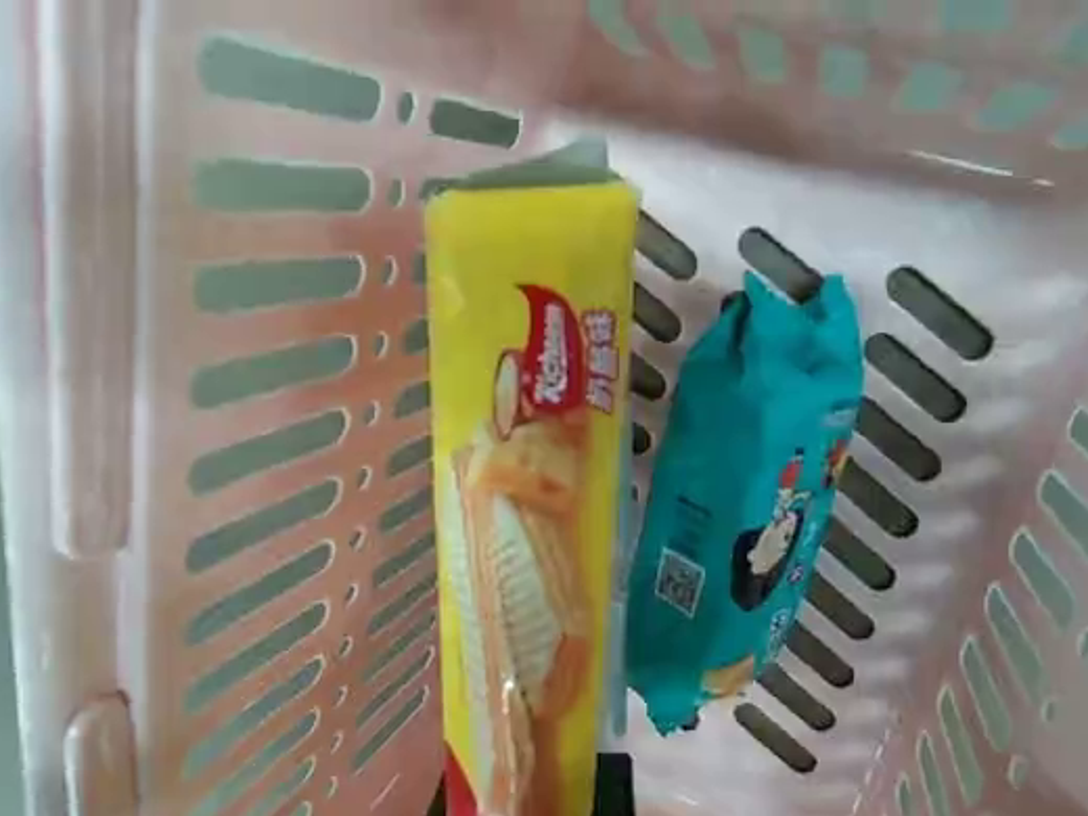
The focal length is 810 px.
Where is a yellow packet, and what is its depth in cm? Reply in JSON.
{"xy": [528, 262], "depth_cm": 8.8}
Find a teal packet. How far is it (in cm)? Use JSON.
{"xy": [756, 444], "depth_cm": 19.0}
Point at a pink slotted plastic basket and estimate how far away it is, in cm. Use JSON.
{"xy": [996, 731], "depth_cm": 19.3}
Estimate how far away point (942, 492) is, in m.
0.23
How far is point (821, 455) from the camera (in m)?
0.20
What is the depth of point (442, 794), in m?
0.13
